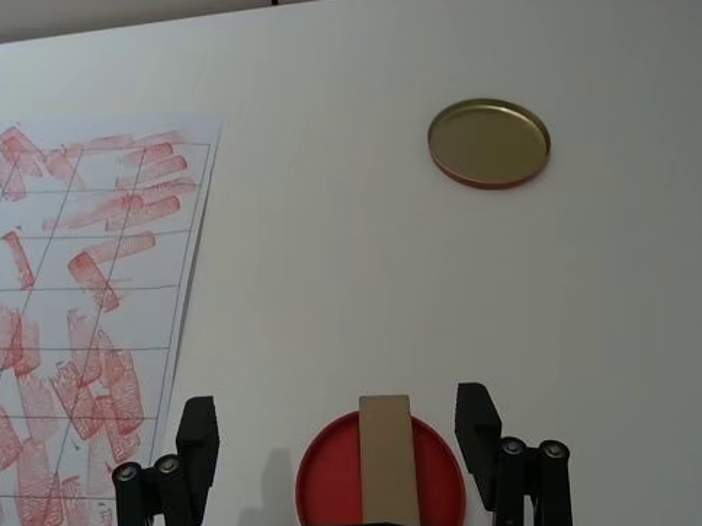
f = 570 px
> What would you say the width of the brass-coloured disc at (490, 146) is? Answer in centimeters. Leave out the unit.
6.6
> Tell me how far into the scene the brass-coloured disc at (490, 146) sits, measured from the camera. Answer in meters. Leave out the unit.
0.316
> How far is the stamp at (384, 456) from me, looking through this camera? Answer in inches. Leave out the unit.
7.7
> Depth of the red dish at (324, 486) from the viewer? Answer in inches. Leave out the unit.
8.9
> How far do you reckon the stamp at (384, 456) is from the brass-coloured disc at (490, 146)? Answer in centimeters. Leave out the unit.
19.1
